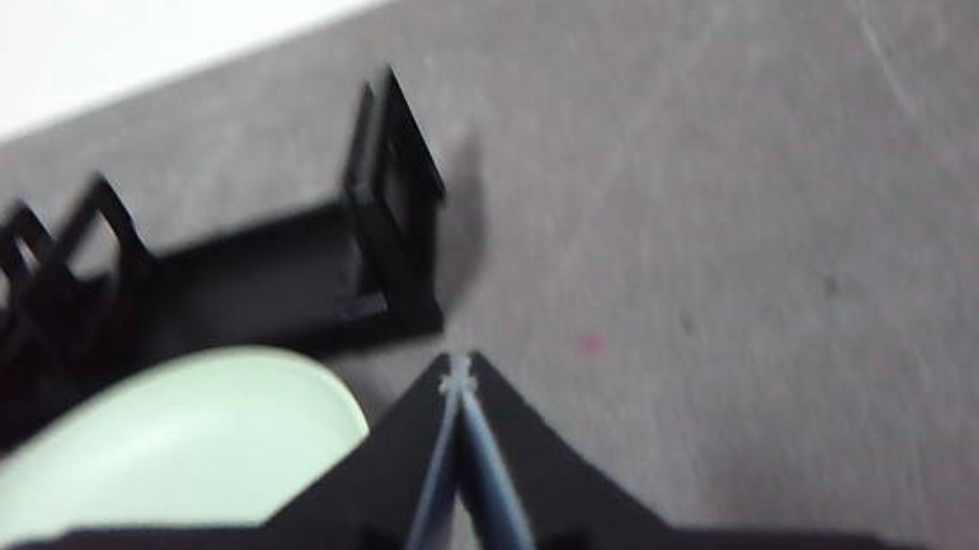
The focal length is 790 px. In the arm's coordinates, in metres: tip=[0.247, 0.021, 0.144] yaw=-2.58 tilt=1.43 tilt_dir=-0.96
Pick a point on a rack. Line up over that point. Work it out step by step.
Rack: at (394, 212)
Spot straight below the gripper: below the image
Error right in the image ≈ -0.050 m
Error up in the image ≈ 0.197 m
Image right, in the arm's axes = (cos(yaw), sin(yaw)) = (cos(-2.58), sin(-2.58)) = (-0.846, -0.533)
Image up, in the arm's axes = (-sin(yaw), cos(yaw)) = (0.533, -0.846)
Move = error right × image right + error up × image up = -0.050 × (-0.846, -0.533) + 0.197 × (0.533, -0.846) = (0.147, -0.140) m
Goal = tip + move = (0.247, 0.021) + (0.147, -0.140) = (0.394, -0.119) m
Length of the move = √(0.147² + (-0.140)²) = 0.203 m
Lined up to begin with (within 0.02 m)? 0.203 ≥ 0.02, so no
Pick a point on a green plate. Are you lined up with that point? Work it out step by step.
Green plate: at (163, 462)
Spot straight below the gripper: below the image
Error right in the image ≈ -0.176 m
Error up in the image ≈ 0.147 m
Image right, in the arm's axes = (cos(yaw), sin(yaw)) = (cos(-2.58), sin(-2.58)) = (-0.846, -0.533)
Image up, in the arm's axes = (-sin(yaw), cos(yaw)) = (0.533, -0.846)
Move = error right × image right + error up × image up = -0.176 × (-0.846, -0.533) + 0.147 × (0.533, -0.846) = (0.227, -0.031) m
Goal = tip + move = (0.247, 0.021) + (0.227, -0.031) = (0.474, -0.010) m
Length of the move = √(0.227² + (-0.031)²) = 0.229 m
Lined up (within 0.02 m)? 0.229 ≥ 0.02, so no
